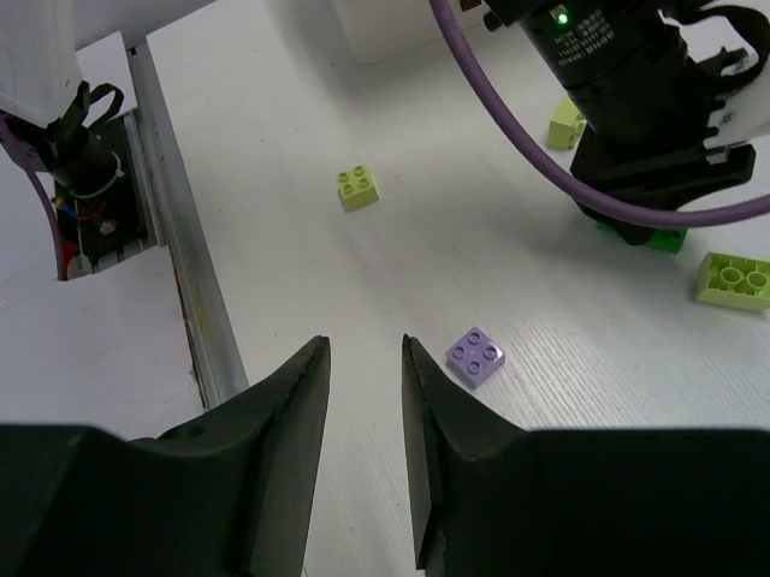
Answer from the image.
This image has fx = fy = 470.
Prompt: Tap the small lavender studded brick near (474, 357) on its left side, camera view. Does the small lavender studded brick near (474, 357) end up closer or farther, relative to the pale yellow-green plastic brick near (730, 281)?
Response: closer

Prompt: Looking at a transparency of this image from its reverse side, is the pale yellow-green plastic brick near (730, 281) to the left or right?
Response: left

